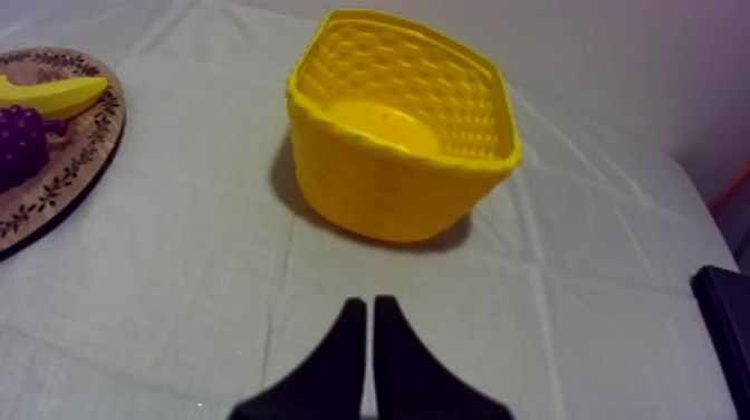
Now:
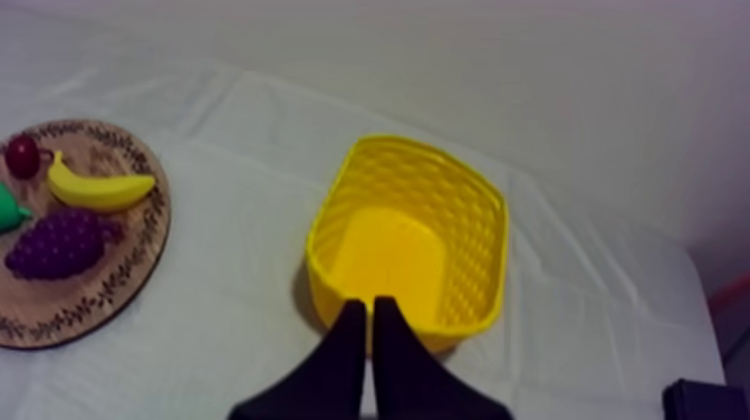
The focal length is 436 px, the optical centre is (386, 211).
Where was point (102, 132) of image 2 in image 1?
[50, 56]
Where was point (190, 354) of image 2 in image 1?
[150, 255]
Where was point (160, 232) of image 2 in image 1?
[113, 131]
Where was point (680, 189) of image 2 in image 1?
[658, 90]
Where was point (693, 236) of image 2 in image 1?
[677, 142]
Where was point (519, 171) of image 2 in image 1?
hidden
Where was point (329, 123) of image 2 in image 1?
[293, 37]
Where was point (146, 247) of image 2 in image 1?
[97, 146]
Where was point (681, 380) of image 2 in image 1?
[706, 267]
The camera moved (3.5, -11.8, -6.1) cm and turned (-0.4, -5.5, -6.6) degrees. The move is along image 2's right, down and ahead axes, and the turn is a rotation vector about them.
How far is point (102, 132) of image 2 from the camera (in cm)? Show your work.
Same point in image 1: (50, 56)
Lens distortion: too large to triangulate
Depth: about 44.6 cm
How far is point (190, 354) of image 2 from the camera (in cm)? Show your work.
Same point in image 1: (150, 255)
Lens distortion: too large to triangulate
Depth: about 34.7 cm
